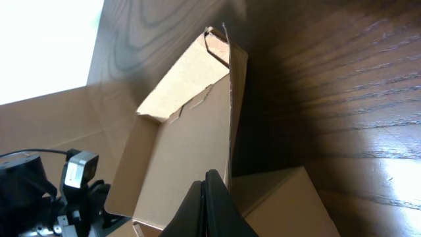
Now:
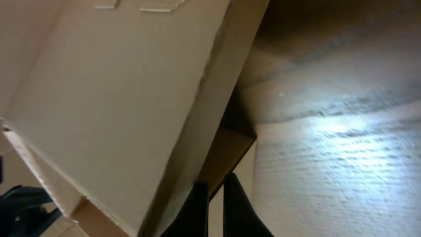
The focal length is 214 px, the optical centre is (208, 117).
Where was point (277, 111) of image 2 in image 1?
[376, 191]
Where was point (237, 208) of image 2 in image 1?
on the gripper
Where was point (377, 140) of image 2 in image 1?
out of view
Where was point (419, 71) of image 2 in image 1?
out of view
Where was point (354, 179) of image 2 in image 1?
out of view
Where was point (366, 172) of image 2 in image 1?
out of view
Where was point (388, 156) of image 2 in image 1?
out of view
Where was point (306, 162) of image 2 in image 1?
out of view
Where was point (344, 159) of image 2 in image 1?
out of view
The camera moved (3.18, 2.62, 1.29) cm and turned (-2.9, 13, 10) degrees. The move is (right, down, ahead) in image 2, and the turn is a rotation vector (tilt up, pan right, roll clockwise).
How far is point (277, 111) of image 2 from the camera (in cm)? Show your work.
Same point in image 1: (376, 191)
Lens distortion: small
Without the rotation = (376, 191) rotated by (2.9, -13, -10) degrees = (315, 148)
Disparity in x = 315 − 277 = 38 px
Pixels from centre = 315 − 208 = 107 px
Depth = (focal length × move right − pixels from centre × move ahead) / disparity = (214 × 3.18 − 107 × 1.29) / 38 = (680.52 − 138.03) / 38 = 542.49 / 38 = 14.3 cm
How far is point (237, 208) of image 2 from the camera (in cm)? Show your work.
Same point in image 1: it moves with the camera, so can't triangulate
Depth ≈ 6.5 cm
